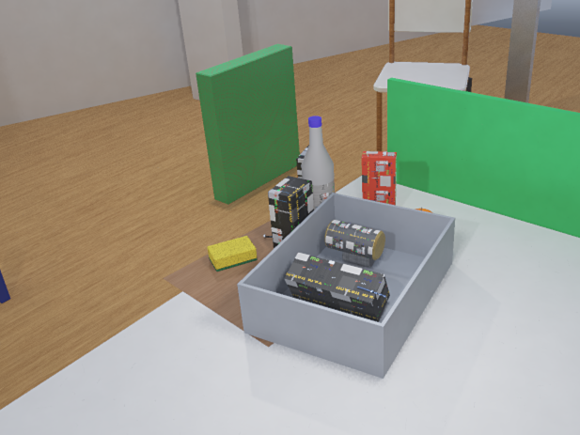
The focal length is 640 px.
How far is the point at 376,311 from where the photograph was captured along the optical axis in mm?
1239

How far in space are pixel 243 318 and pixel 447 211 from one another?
0.658m

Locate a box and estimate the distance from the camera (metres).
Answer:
(337,287), 1.248 metres

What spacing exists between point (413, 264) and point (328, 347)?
1.175ft

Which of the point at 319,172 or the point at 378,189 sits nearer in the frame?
the point at 319,172

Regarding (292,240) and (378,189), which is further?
(378,189)

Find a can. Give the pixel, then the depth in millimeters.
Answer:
(354, 240), 1375 millimeters

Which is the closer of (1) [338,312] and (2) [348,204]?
(1) [338,312]

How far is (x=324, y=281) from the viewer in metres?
1.265

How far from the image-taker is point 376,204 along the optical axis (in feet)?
4.755

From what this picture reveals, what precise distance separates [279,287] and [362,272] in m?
0.197

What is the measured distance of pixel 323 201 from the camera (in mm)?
1472

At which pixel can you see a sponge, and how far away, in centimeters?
(232, 253), 146.8 centimeters

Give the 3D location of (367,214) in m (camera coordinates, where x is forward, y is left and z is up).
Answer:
(1.477, -0.180, 0.007)

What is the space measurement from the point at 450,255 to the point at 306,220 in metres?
0.329

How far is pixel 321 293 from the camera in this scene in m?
1.274

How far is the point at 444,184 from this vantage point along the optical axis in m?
1.847

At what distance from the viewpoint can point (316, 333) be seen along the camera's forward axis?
1168 millimetres

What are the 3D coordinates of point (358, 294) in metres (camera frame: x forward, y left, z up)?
(1.225, -0.133, -0.149)

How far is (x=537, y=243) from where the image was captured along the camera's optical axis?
57.82 inches
